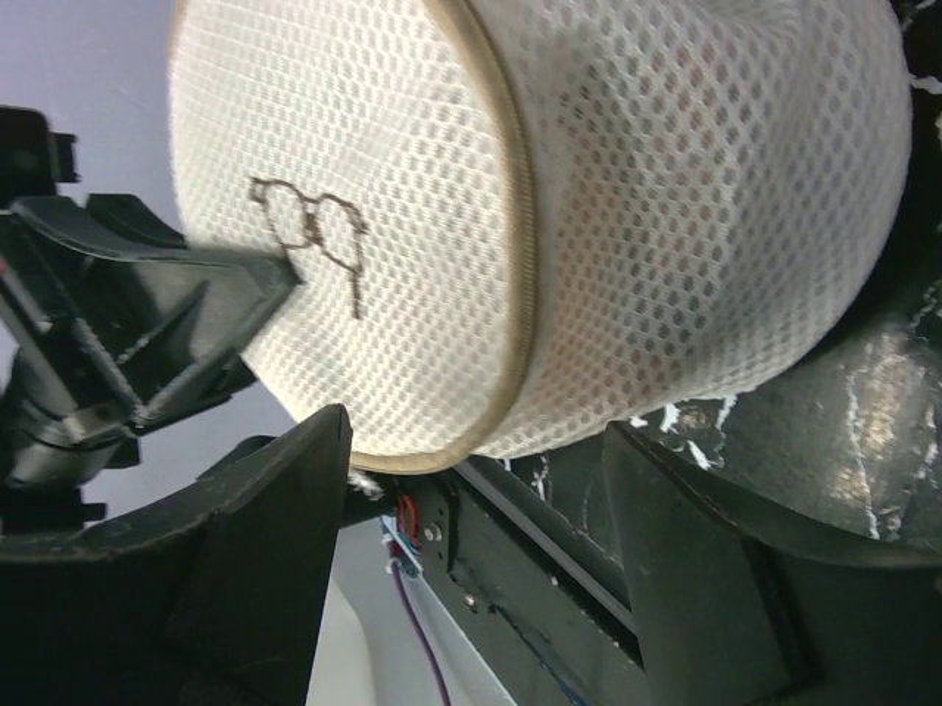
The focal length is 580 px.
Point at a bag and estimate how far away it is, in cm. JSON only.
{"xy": [589, 206], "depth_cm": 13.0}
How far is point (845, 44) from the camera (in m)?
0.130
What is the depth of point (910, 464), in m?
0.164
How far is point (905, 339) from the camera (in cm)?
16.0
